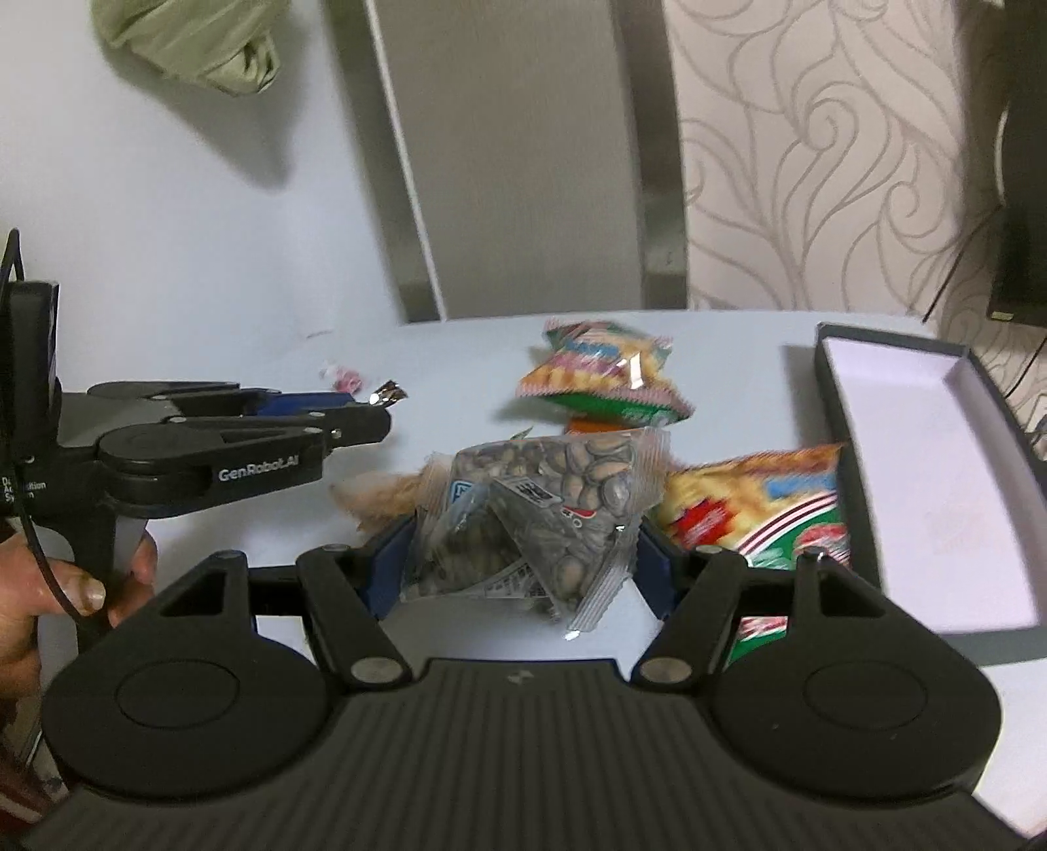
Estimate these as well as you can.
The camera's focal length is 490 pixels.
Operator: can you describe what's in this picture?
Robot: a black gripper holds a clear bag of brown beans or nuts over a white table with colorful snack packets and an open tray, while a second hand-held gripper reaches in from the left.
Operator: The green snack bag at (603, 369) — how wide is it in reality?
Robot: 98mm.
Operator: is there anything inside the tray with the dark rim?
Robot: no, the tray looks empty.
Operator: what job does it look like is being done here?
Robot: it looks like packaged snacks are being picked up with grippers, maybe to sort them into the tray.
Operator: How far off is the green snack bag at (603, 369) from whoever took this picture?
Robot: 319mm.
